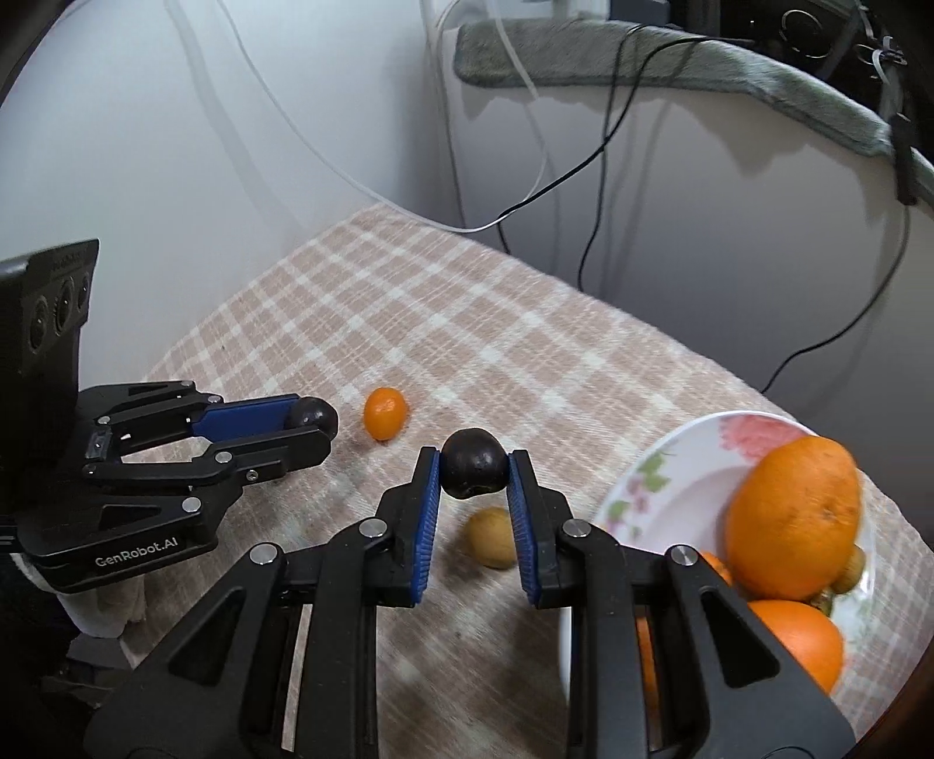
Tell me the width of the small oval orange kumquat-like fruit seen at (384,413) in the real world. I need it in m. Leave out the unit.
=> 0.025
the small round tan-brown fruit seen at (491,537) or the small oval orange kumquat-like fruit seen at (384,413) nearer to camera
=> small round tan-brown fruit
